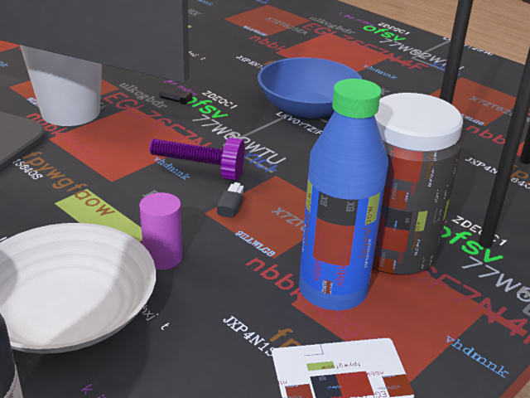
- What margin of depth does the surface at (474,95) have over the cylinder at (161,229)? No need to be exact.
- ~0.30 metres
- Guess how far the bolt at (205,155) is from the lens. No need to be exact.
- ~0.67 metres
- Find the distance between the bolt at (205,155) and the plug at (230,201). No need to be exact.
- ~0.06 metres
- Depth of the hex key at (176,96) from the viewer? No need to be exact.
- ~0.79 metres
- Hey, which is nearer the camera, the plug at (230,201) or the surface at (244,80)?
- The plug at (230,201)
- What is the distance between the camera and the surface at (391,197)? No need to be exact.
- ~0.53 metres
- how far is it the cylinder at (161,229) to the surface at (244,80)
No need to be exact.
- ~0.35 metres
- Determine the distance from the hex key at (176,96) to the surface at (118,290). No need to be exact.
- ~0.32 metres
